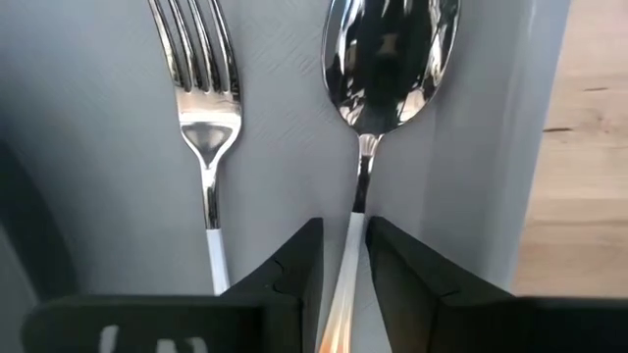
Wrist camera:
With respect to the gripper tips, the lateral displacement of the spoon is 0.9 cm to the right.
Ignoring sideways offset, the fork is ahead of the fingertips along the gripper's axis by 0.7 cm.
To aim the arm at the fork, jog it 4.5 cm to the left and 4.8 cm up.
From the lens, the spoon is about 8.6 cm away.
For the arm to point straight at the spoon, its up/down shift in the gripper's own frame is 6.2 cm up.
